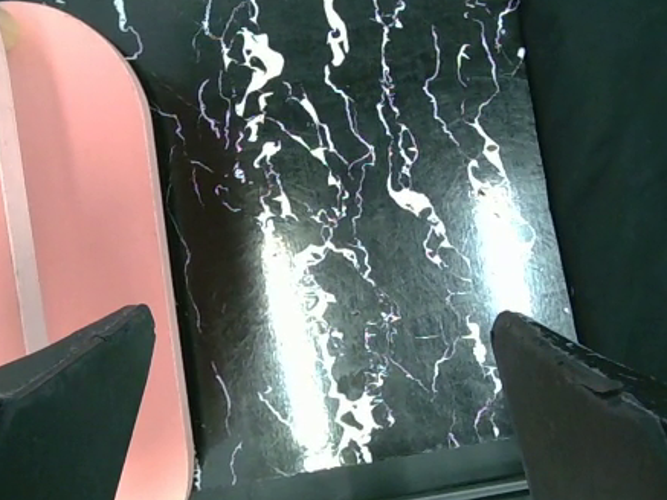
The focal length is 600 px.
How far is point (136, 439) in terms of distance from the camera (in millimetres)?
404

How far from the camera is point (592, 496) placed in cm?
9.6

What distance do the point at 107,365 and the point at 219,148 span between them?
1.009 feet

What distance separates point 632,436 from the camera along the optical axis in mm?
83

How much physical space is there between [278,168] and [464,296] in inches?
6.09

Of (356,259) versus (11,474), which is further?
(356,259)

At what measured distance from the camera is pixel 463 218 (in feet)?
1.326

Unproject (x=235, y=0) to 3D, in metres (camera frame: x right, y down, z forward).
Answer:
(-0.067, -0.170, 0.401)

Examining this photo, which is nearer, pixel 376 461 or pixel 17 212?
pixel 17 212

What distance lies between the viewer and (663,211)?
1.293 ft

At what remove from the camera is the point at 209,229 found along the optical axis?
0.414 meters

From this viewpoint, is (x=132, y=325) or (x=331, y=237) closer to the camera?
(x=132, y=325)

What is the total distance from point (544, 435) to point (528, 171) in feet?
1.018

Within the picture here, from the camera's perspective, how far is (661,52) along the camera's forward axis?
0.388m

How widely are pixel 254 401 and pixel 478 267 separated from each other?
0.598ft

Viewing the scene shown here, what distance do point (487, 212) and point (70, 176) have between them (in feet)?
0.909

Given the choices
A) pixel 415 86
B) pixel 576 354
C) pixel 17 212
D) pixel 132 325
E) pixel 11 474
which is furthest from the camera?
pixel 415 86

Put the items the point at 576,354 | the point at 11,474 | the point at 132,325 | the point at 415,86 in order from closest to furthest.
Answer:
1. the point at 11,474
2. the point at 576,354
3. the point at 132,325
4. the point at 415,86

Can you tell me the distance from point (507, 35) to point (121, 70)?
0.255 meters

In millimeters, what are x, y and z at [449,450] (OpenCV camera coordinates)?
(82, 142, 423)

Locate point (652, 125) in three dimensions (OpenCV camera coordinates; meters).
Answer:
(0.211, -0.082, 0.391)

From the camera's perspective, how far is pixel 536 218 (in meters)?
0.402

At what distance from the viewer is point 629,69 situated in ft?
1.277
